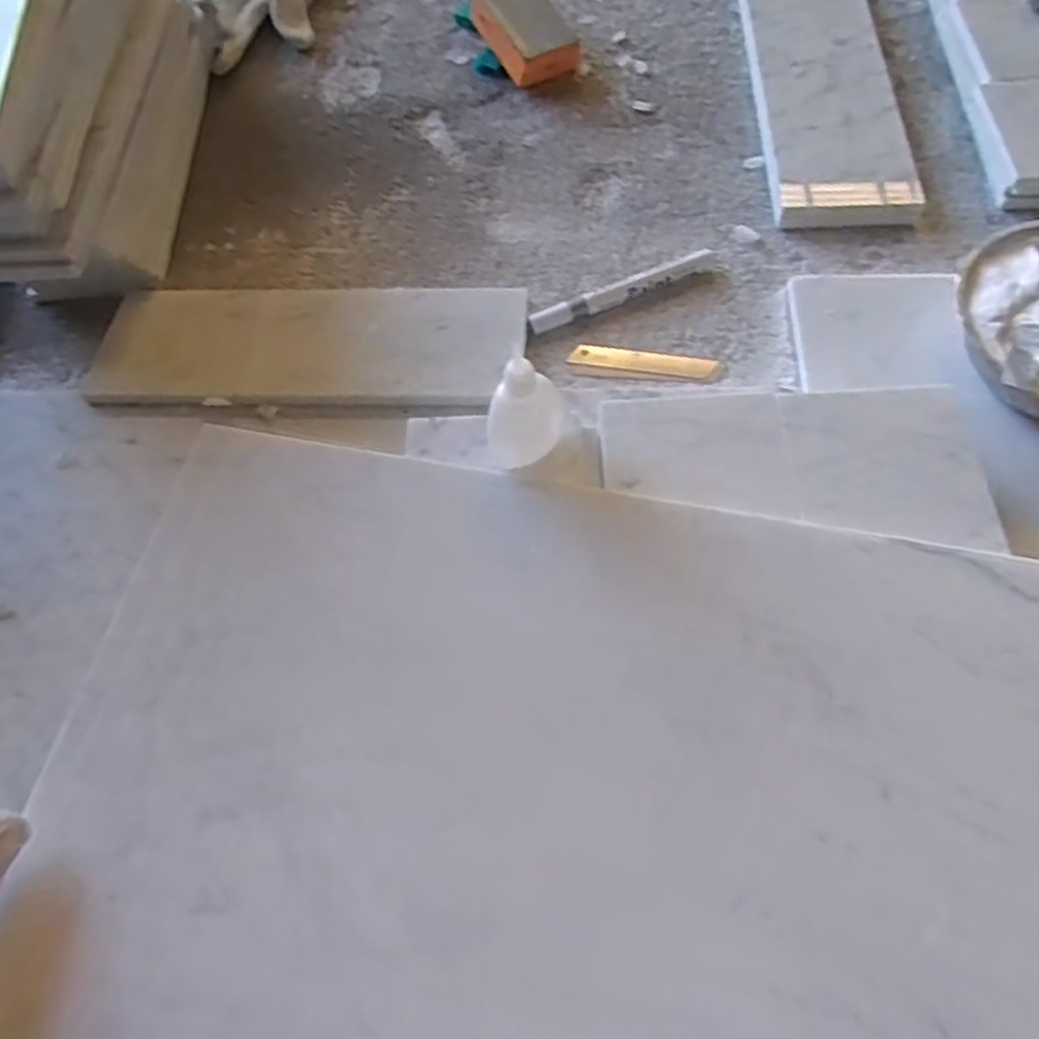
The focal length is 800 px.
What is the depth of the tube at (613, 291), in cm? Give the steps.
Edge pixels: (527, 328), (717, 257)
True size ≈ 14.6 cm
Apparent size = √((717 − 527)² + (328 − 257)²) = 203 px
Distance = focal length × true size ÷ apparent size = 800 × 14.6 ÷ 203 = 57.5 cm
